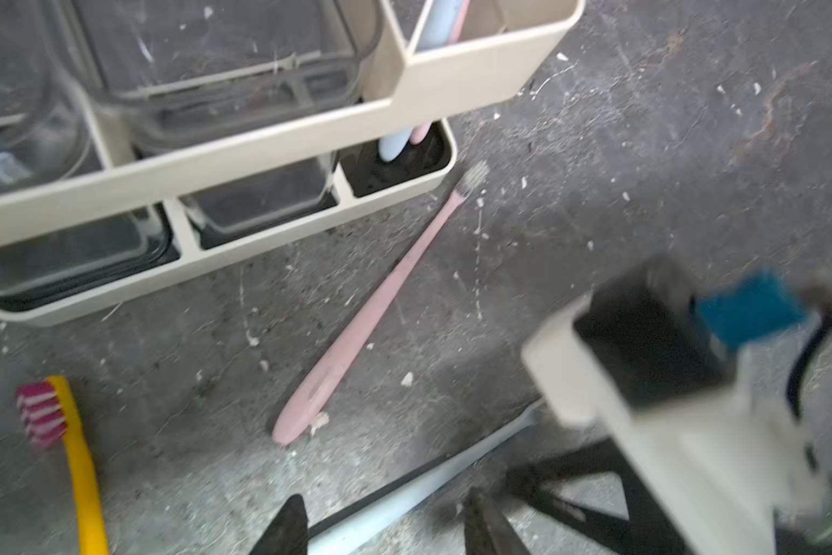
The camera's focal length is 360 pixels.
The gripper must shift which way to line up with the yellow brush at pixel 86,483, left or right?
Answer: Hmm, left.
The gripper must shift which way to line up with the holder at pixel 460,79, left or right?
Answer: Hmm, right.
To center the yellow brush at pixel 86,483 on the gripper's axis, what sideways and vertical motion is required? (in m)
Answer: You'd move 0.128m to the left and 0.043m down.
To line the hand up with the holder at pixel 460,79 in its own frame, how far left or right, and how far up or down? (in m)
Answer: The gripper should go 0.023m to the right and 0.097m up.
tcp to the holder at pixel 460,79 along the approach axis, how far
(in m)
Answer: About 0.071m.
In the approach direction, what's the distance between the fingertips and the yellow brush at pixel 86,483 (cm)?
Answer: Around 4.5cm to go.
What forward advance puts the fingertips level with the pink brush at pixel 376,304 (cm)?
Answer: 12.0cm more.
